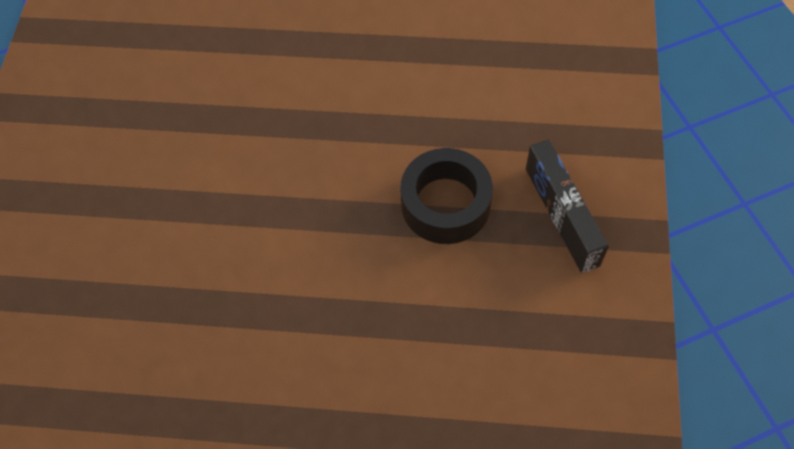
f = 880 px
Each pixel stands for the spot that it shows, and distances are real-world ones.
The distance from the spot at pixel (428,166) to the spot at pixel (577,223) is 8.3 cm.
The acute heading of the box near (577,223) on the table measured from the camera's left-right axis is 69°.
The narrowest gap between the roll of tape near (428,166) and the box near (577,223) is 2.5 cm.
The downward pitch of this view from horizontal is 62°.
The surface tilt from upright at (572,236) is 0°.
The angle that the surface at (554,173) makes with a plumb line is 90°.
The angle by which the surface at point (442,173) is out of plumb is 0°.
